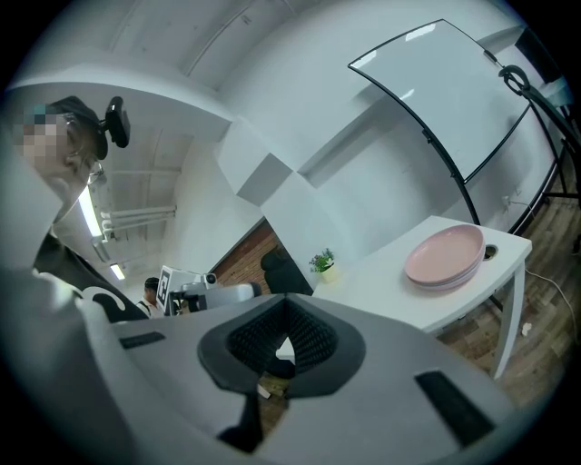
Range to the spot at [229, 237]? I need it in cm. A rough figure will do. 145
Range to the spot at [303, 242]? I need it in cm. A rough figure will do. 96
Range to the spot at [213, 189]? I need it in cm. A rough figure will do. 145
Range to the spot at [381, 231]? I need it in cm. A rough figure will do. 87
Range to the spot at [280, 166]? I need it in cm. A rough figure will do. 87
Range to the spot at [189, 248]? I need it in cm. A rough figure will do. 199
